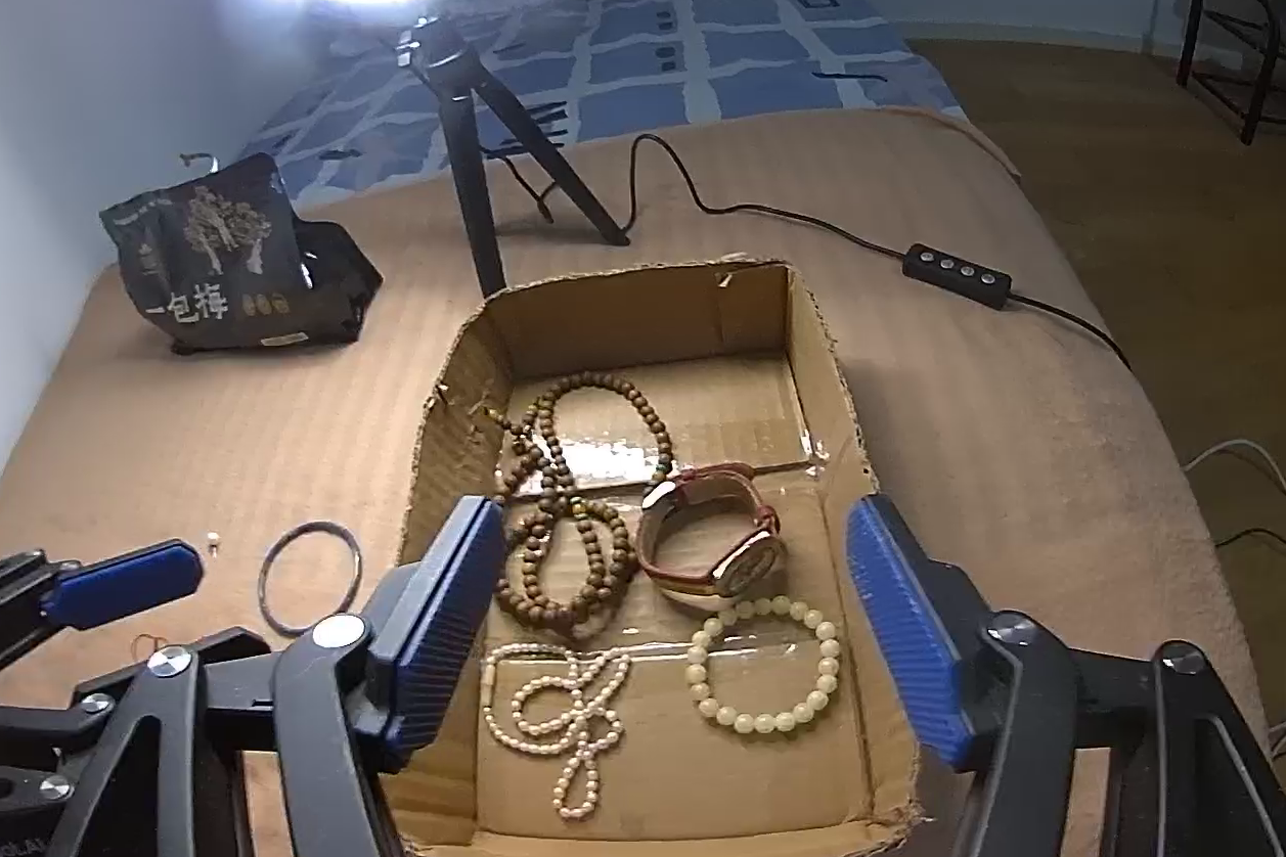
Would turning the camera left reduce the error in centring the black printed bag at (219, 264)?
yes

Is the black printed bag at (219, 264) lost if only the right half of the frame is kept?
yes

